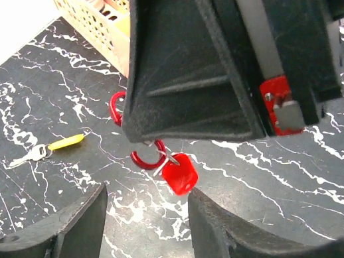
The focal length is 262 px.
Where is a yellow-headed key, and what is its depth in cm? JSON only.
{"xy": [66, 142], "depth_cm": 34.1}
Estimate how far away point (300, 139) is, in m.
0.300
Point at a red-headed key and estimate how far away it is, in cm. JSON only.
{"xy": [180, 174], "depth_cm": 16.3}
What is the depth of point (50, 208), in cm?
31.0
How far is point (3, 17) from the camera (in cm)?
45.9
